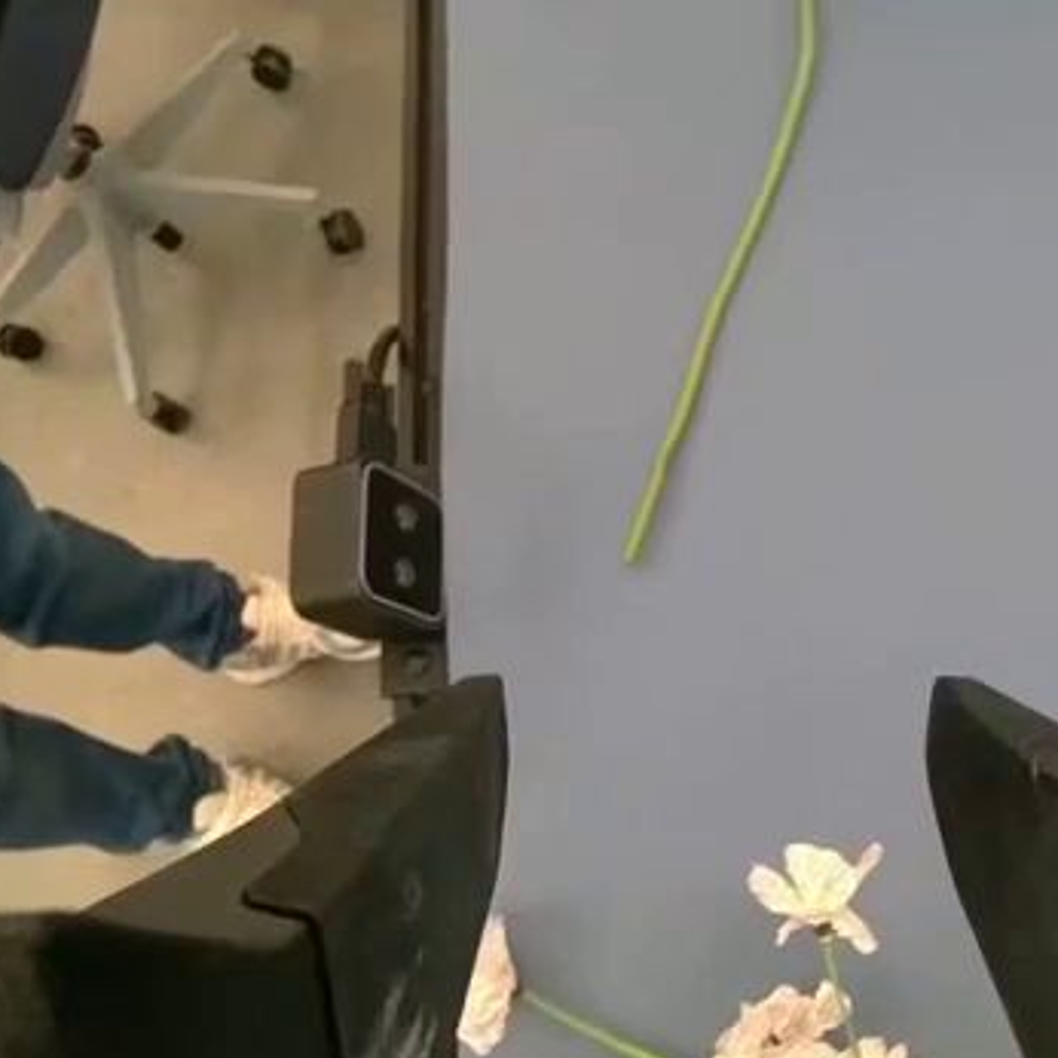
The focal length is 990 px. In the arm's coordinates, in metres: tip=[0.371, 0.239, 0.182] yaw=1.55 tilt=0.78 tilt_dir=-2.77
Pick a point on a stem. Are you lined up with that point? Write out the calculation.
Stem: pixel (634, 1053)
Going straight down, the gripper lands at: (906, 831)
Offset right in the picture ≈ -0.078 m
Offset up in the picture ≈ -0.058 m
Picture right, in the arm's axes = (cos(yaw), sin(yaw)) = (cos(1.55), sin(1.55)) = (0.021, 1.000)
Picture up, in the arm's axes = (-sin(yaw), cos(yaw)) = (-1.000, 0.021)
Move = offset right × picture right + offset up × picture up = -0.078 × (0.021, 1.000) + (-0.058) × (-1.000, 0.021) = (0.056, -0.079) m
Goal = tip + move = (0.371, 0.239) + (0.056, -0.079) = (0.427, 0.160) m
Distance to move = √(0.056² + (-0.079)²) = 0.097 m
Lined up (within 0.02 m)? 0.097 ≥ 0.02, so no
